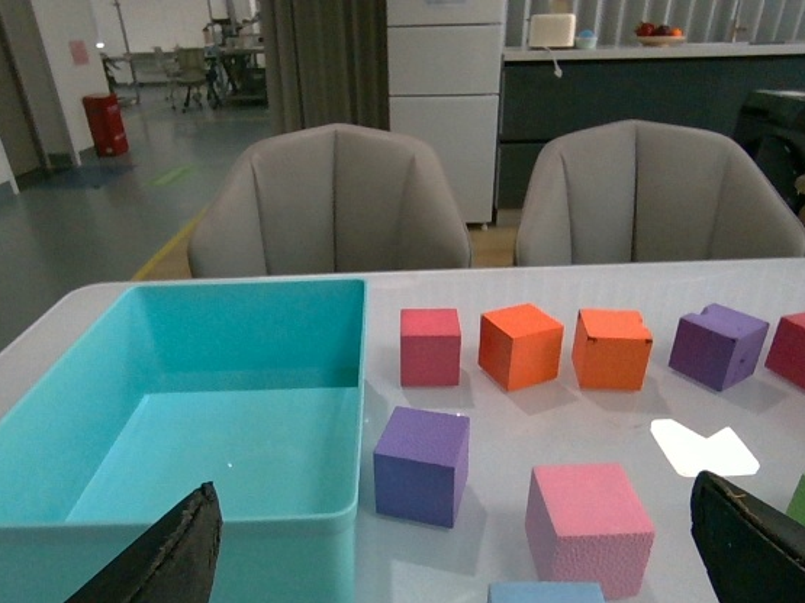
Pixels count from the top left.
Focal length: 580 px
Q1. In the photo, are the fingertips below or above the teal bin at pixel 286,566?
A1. Above

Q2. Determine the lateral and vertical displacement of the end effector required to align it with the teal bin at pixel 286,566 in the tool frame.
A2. Left: 6 centimetres, down: 19 centimetres

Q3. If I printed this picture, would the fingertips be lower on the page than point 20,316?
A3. Yes

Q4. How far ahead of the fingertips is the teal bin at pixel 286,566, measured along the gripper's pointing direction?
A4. About 14 centimetres

